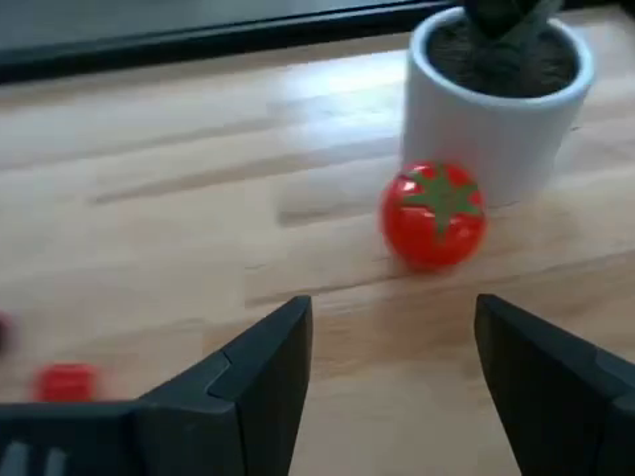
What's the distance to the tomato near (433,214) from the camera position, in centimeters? Around 19.4 cm.
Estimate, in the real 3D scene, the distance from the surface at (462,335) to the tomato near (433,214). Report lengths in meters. The distance is about 0.063 m.
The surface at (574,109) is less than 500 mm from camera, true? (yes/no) yes
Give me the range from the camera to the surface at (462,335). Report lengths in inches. About 8.2 in from the camera.
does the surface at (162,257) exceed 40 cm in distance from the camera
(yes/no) no
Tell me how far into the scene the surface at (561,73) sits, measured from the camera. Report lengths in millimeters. It's roughly 208 mm from the lens.
